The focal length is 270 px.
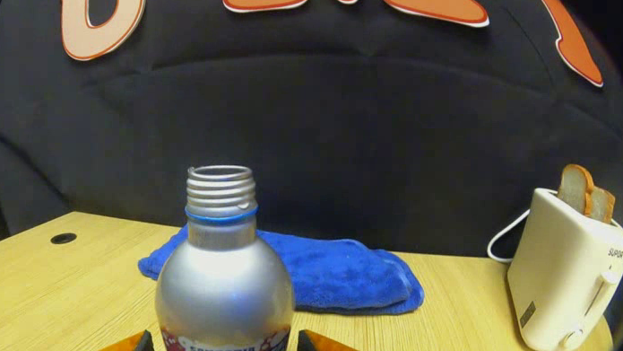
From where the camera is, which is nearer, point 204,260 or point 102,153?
point 204,260

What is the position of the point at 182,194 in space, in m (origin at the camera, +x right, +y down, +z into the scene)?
(-0.207, 0.031, 0.404)

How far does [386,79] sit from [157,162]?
0.379 m

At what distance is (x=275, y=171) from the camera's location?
0.377 meters

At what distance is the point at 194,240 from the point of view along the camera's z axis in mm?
85

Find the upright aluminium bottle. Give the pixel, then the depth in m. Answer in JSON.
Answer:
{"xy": [225, 315], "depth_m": 0.074}

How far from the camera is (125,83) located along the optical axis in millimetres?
347

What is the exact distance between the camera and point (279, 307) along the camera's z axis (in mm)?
87

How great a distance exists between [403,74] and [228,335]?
0.356 metres

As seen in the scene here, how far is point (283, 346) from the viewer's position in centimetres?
9.1

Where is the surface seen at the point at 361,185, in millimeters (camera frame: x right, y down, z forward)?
(70, 12, 367)

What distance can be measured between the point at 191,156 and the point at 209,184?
0.335 meters

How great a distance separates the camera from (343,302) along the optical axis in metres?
0.236

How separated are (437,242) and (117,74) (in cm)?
60.3

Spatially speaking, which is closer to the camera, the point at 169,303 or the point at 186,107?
the point at 169,303

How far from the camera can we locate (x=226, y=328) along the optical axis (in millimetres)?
72

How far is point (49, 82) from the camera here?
0.305 metres

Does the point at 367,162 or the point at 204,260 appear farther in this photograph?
the point at 367,162
